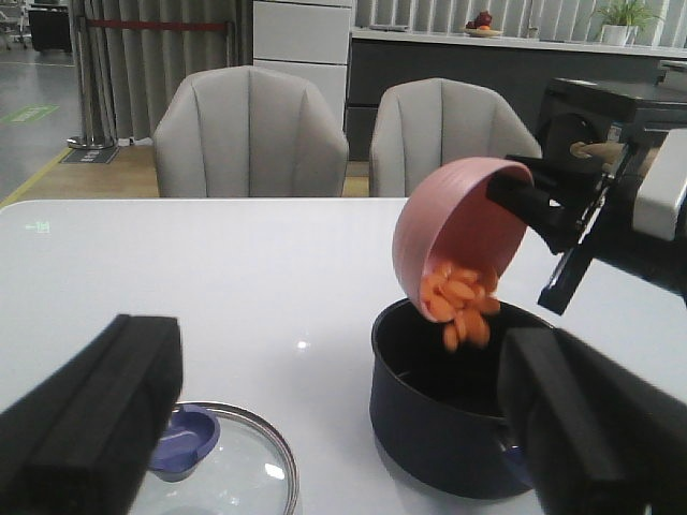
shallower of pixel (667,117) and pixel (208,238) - pixel (208,238)
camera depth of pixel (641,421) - 2.8 inches
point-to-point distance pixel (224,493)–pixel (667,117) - 81.6 inches
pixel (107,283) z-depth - 25.7 inches
